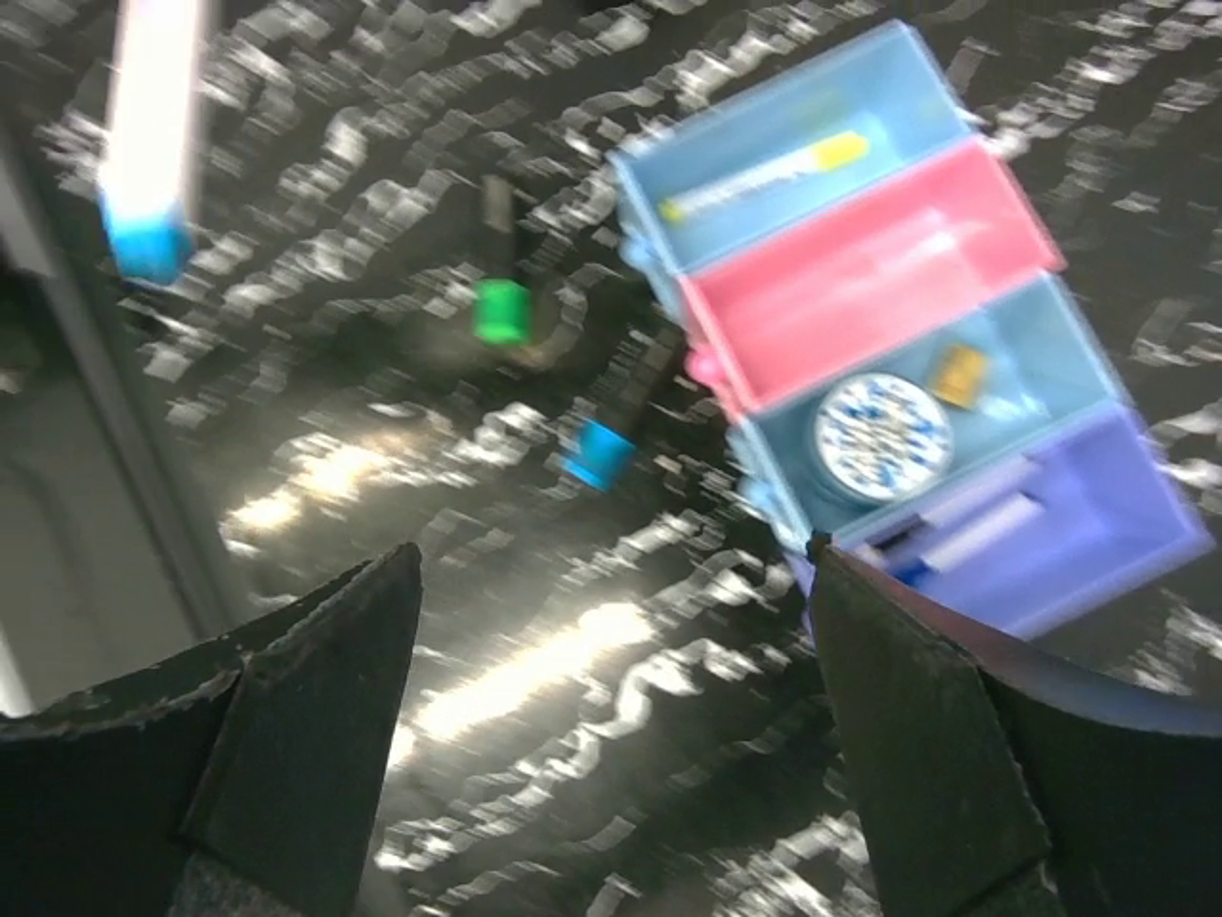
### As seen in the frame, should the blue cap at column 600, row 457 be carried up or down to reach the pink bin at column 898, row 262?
up

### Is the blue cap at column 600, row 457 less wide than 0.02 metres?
No.

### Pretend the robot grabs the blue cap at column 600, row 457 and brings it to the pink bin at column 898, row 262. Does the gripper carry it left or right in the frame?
right

